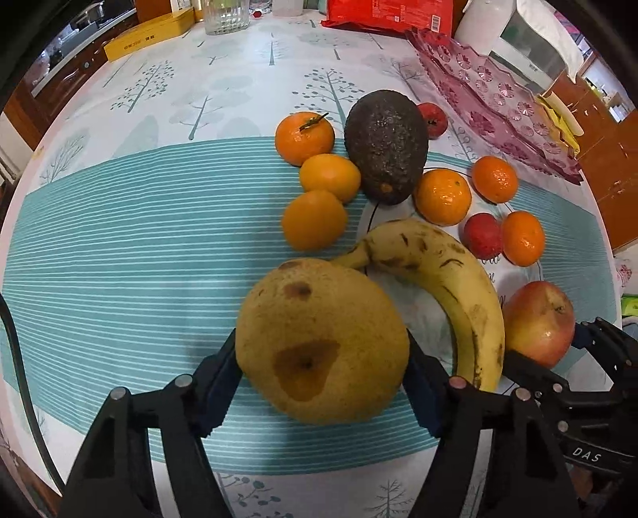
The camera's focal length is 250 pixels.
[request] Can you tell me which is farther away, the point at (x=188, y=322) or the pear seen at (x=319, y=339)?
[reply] The point at (x=188, y=322).
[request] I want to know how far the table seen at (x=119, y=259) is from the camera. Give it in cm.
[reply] 12.7 cm.
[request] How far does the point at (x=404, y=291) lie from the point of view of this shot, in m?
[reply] 0.144 m.
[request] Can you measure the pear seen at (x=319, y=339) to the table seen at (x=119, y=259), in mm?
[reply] 147 mm.
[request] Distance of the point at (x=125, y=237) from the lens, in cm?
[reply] 13.1 cm.
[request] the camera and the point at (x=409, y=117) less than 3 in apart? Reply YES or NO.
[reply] NO.
